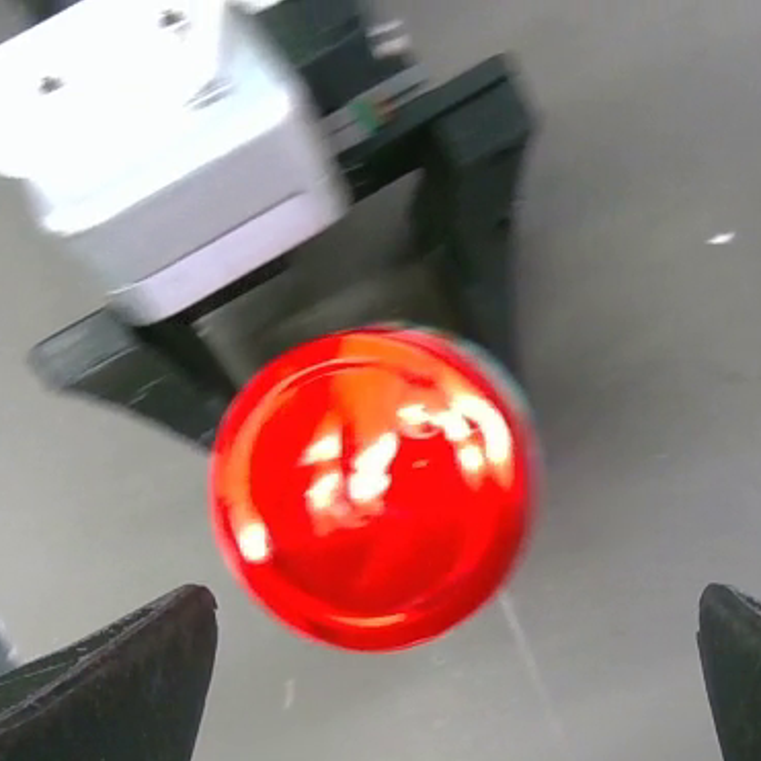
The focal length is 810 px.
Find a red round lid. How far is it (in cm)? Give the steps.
Pixel: (370, 468)
Opposite edges: (210, 489), (534, 489)
Span in pixels = 534 - 210 = 324 px
Actual span: about 6.3 cm
Depth = focal length * actual span / span in pixels = 810 * 6.3 / 324 = 15.8 cm
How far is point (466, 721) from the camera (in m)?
0.307
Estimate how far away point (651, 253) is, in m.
0.278
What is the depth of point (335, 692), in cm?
30.6
